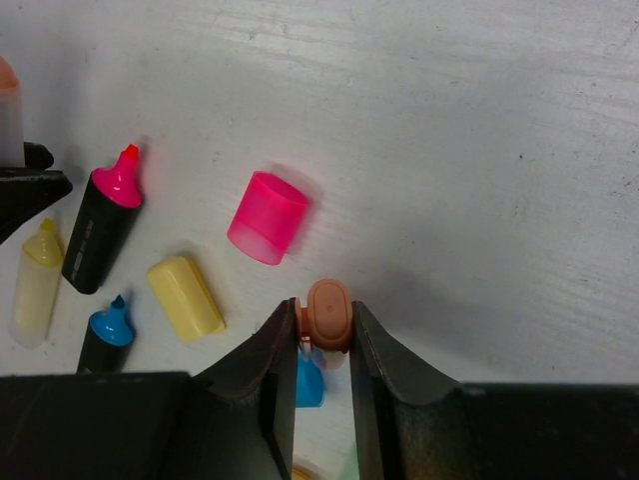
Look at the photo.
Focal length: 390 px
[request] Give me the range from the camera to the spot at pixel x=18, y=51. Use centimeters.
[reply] ~19.4 centimeters
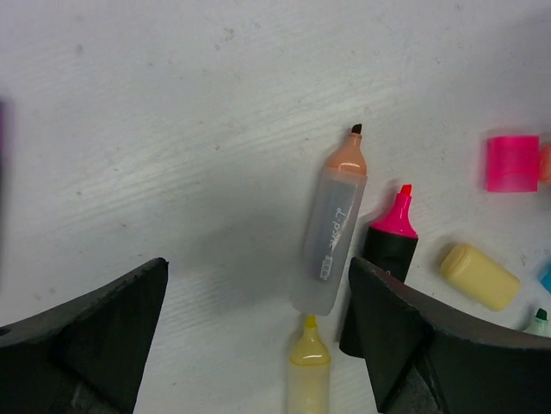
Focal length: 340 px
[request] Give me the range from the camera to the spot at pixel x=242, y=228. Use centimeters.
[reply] ~18.3 centimeters
